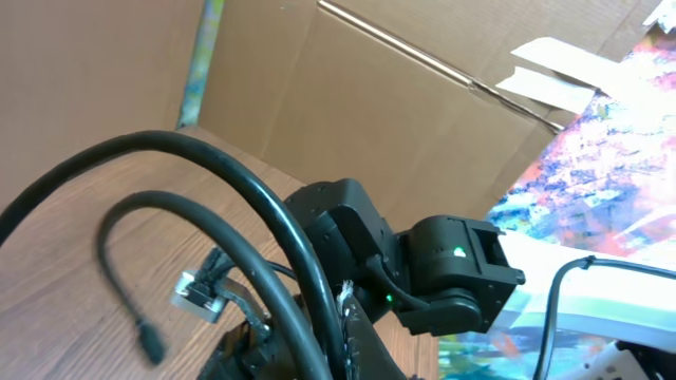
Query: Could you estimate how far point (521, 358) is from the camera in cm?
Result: 107.9 centimeters
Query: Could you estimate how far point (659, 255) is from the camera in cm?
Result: 83.2 centimeters
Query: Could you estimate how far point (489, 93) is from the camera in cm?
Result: 75.2 centimeters
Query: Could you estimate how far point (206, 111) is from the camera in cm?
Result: 96.4 centimeters
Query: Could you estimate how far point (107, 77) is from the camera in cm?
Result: 62.2 centimeters
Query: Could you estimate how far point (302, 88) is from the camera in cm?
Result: 85.7 centimeters
